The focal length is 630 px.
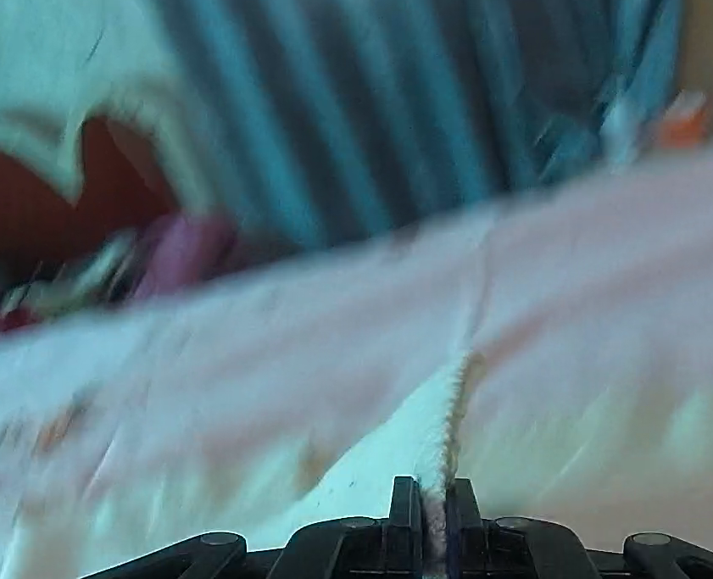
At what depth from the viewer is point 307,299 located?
466mm

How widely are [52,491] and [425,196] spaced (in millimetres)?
1326

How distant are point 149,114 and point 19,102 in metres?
0.51

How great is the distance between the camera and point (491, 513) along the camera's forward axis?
0.809 feet

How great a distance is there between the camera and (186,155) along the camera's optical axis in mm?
1692

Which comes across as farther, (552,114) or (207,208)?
(207,208)

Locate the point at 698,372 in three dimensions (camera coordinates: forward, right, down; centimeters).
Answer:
(26.4, 16.0, 3.7)

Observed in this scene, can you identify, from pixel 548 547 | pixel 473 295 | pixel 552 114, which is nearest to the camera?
pixel 548 547

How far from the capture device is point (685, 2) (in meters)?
1.21

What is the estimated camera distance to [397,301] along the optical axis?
16.39 inches

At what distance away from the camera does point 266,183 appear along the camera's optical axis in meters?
1.65

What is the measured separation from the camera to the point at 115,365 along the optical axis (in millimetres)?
504

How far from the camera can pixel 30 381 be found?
22.02 inches

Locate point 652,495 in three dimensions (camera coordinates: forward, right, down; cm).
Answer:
(21.9, 11.5, 8.0)

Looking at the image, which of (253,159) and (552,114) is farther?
(253,159)

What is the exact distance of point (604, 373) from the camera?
0.29 meters

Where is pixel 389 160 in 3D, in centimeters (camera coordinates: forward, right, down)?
(157.0, 7.9, -32.5)

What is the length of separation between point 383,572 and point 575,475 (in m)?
0.18

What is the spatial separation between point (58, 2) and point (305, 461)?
176.0cm

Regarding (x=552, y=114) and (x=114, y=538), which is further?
(x=552, y=114)

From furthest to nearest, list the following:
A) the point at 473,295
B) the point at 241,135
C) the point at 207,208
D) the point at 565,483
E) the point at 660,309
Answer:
the point at 207,208, the point at 241,135, the point at 473,295, the point at 660,309, the point at 565,483

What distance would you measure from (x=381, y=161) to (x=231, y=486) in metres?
1.32

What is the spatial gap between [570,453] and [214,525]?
184mm
